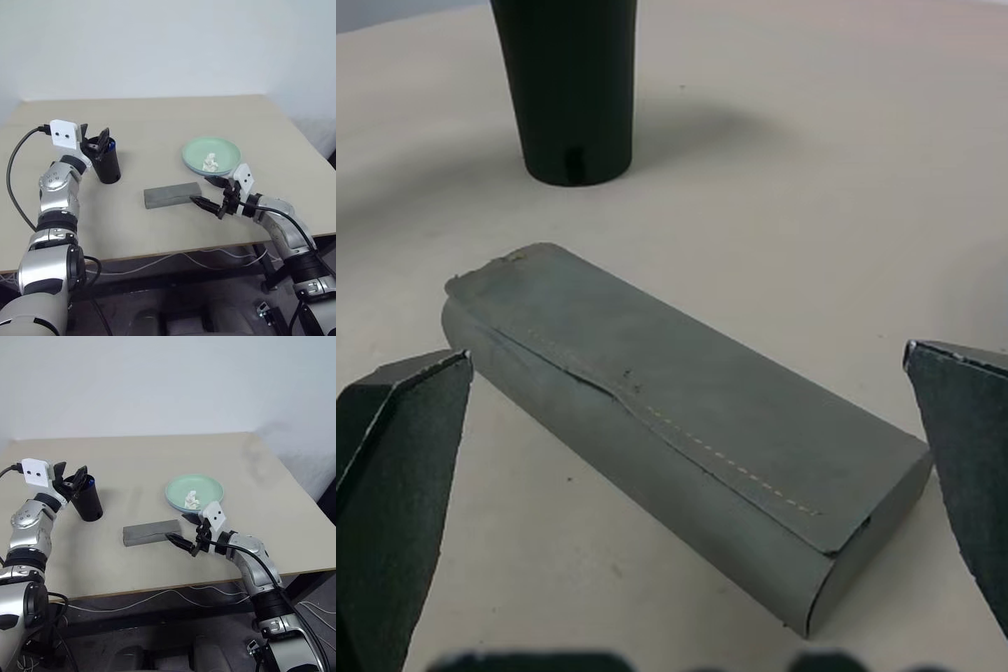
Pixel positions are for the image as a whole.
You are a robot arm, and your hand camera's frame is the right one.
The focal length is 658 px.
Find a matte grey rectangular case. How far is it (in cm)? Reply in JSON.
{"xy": [681, 422], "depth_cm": 16.6}
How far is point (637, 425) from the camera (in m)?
0.171
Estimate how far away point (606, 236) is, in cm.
29.7
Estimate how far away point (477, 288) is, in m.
0.219
